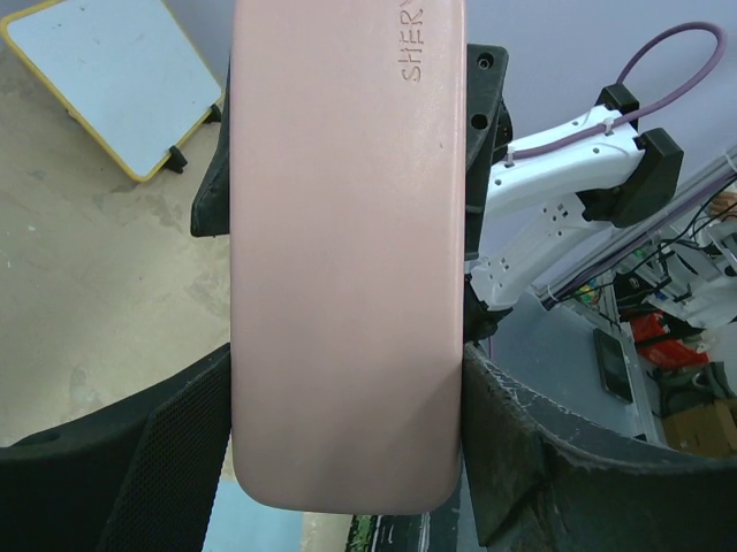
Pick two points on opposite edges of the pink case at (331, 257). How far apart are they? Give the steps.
Actual size: about 6.5 cm
Edge pixels: (232, 257), (462, 257)
Apparent size = 462 - 232 = 230 px
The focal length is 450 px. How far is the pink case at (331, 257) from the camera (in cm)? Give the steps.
Distance from the camera = focal length * actual size / apparent size = 450 * 6.5 / 230 = 12.7 cm
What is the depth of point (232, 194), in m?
0.129
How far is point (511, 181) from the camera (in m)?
0.373
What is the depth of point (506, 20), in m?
0.663
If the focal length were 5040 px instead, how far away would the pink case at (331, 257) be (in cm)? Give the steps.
Distance from the camera = focal length * actual size / apparent size = 5040 * 6.5 / 230 = 142.4 cm
